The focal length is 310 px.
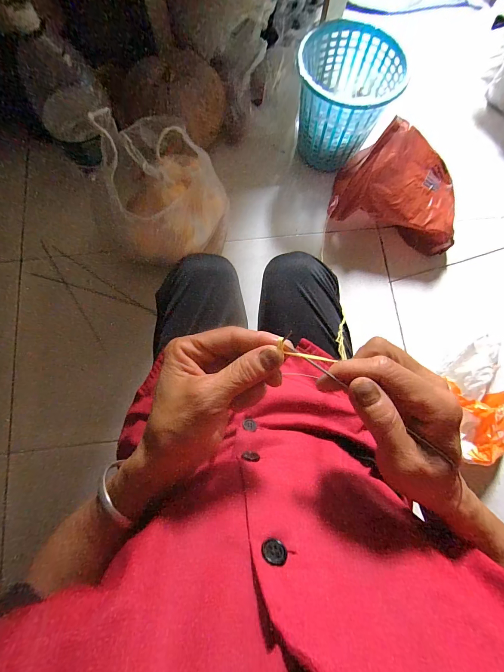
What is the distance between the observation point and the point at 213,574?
0.626ft

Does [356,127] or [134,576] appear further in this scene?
[356,127]

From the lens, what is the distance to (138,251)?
0.72m

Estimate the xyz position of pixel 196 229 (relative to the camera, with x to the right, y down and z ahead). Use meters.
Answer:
(-0.129, -0.248, 0.710)

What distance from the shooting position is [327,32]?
0.75m

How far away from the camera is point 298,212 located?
0.89 meters

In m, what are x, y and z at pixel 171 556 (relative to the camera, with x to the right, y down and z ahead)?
(-0.052, 0.142, 0.198)

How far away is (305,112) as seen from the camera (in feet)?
2.53

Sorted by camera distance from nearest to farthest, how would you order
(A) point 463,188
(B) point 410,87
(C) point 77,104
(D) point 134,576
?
(D) point 134,576, (C) point 77,104, (A) point 463,188, (B) point 410,87

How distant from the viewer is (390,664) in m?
0.15

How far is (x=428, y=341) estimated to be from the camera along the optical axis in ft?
2.62

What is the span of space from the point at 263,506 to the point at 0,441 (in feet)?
2.54

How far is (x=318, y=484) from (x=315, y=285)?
0.30 m

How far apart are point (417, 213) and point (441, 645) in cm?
84.9

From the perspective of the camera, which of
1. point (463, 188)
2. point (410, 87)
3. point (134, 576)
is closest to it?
point (134, 576)

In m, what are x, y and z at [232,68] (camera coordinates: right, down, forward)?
(-0.054, -0.747, 0.855)

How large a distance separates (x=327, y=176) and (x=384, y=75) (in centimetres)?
25.6

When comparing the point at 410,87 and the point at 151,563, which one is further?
the point at 410,87

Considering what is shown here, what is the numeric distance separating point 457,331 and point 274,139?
755mm

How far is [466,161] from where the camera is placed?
0.95 metres

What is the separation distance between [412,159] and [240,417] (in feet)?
2.61

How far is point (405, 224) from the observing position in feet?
2.59

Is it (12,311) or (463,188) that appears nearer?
(12,311)
